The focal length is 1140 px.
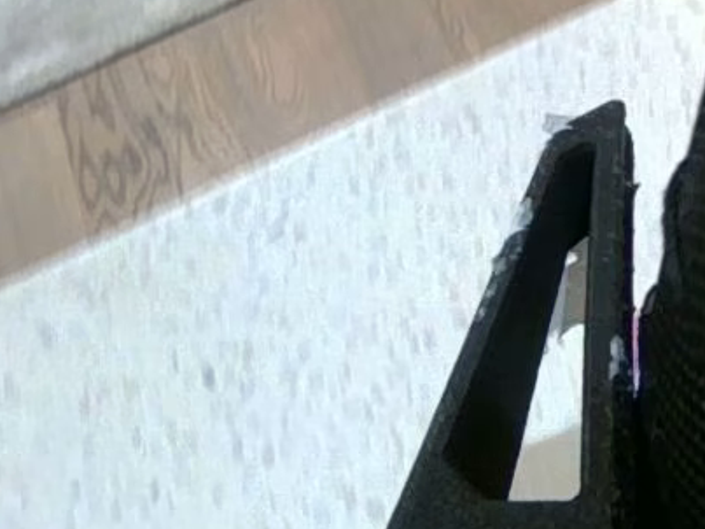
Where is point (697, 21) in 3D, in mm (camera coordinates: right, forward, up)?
(94, 298, 67)

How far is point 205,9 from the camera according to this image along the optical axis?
173.2cm

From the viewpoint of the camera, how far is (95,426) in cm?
28.4

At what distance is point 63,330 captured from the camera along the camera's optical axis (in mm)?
304

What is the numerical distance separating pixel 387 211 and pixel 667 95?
0.257 ft

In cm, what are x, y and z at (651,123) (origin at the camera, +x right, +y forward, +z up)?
(7.8, 28.8, 3.7)

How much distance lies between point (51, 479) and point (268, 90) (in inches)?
53.34

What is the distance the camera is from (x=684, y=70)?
29.0 cm

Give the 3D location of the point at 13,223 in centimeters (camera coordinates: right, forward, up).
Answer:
(-42.2, 162.0, 5.7)

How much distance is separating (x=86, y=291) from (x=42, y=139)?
56.41 inches

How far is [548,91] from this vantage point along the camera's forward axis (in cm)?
29.4

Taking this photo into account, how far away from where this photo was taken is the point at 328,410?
0.871 feet

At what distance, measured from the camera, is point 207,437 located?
27.3 centimetres

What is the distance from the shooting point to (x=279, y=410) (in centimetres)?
27.0

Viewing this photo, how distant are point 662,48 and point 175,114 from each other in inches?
54.66

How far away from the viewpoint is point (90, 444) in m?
0.282

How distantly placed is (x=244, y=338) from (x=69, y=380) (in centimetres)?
4.2
